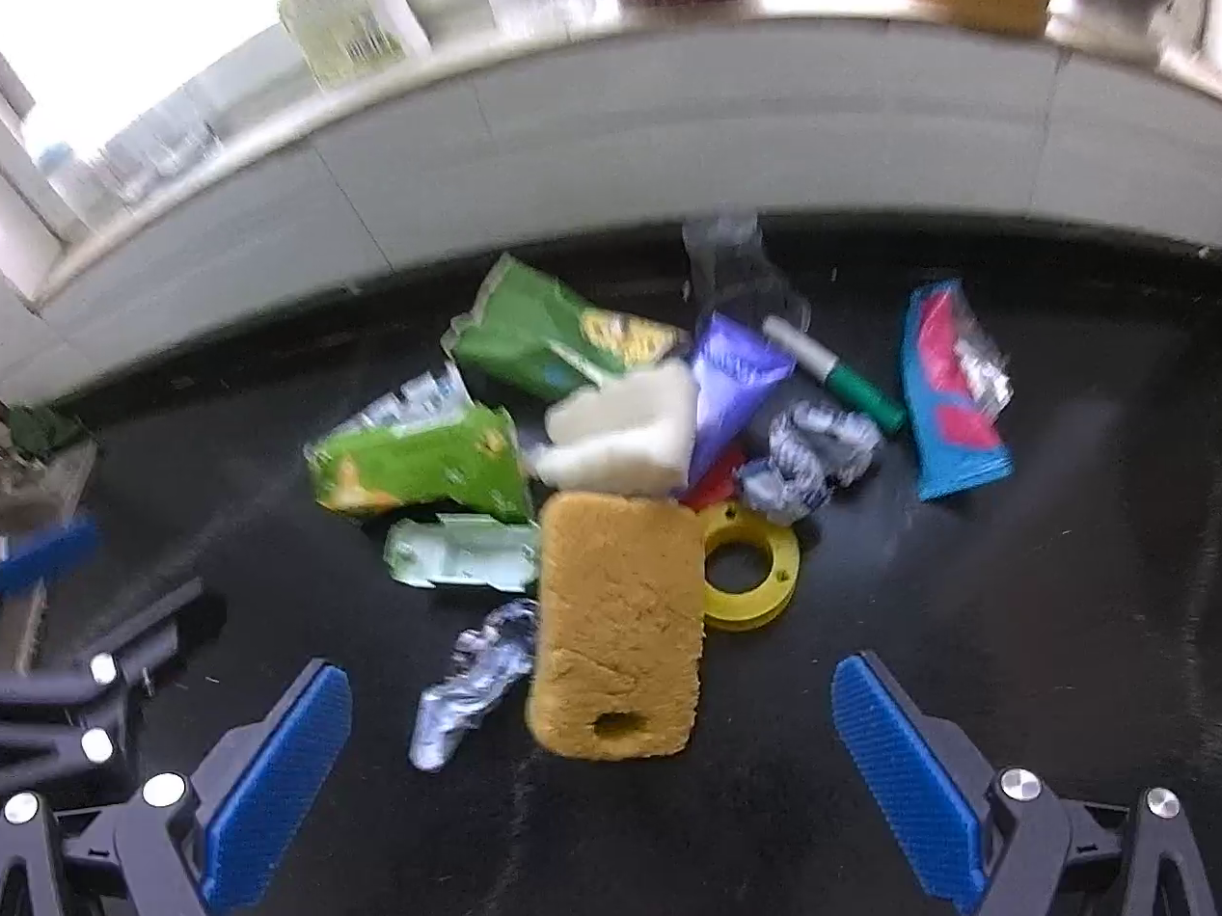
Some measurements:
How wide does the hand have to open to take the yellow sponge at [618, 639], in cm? 6.3
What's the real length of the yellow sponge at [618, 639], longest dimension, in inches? 4.0
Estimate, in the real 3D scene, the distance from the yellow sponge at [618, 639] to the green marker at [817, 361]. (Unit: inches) 7.4
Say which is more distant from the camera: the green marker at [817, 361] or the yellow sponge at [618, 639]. green marker
